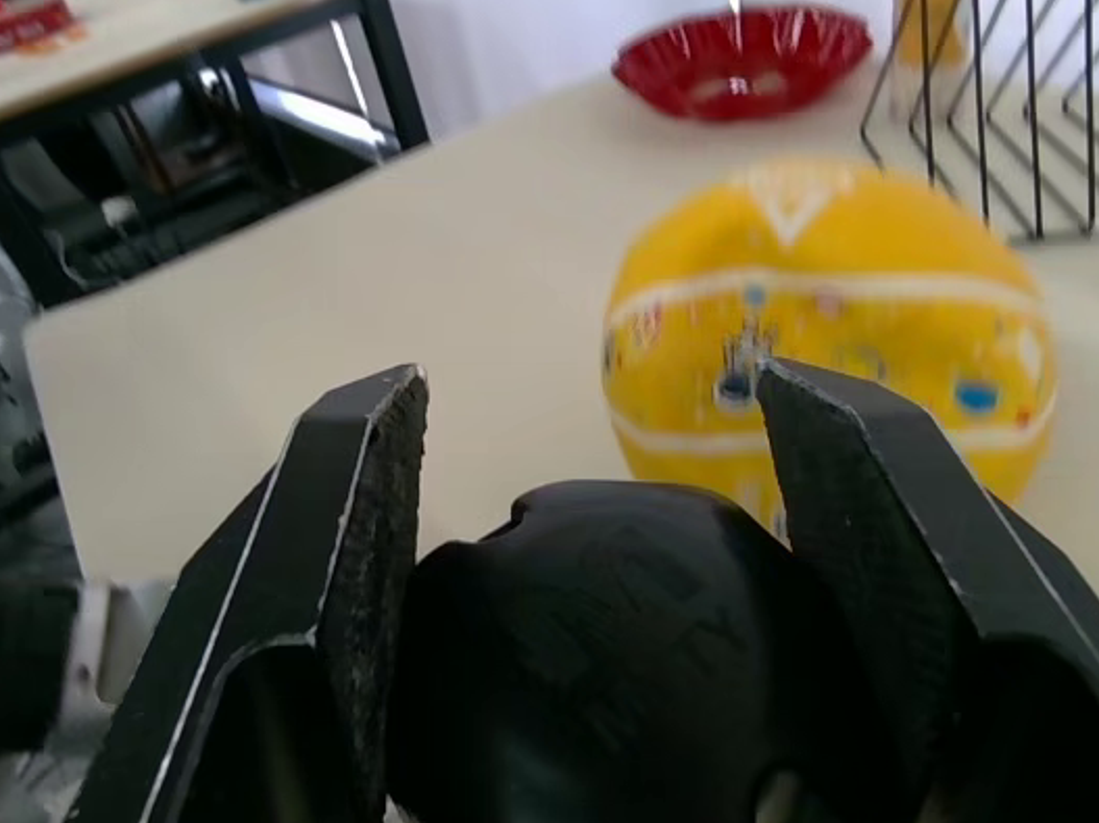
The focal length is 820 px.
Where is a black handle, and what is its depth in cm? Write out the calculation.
Pixel: (614, 655)
Endpoints: (399, 662), (851, 662)
Apparent size = 851 − 399 = 452 px
Physical size ≈ 4.0 cm
Distance = focal length × physical size / apparent size = 820 × 4.0 / 452 = 7.3 cm
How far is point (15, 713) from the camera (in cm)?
27.3
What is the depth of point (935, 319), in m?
0.270
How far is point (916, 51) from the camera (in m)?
0.599
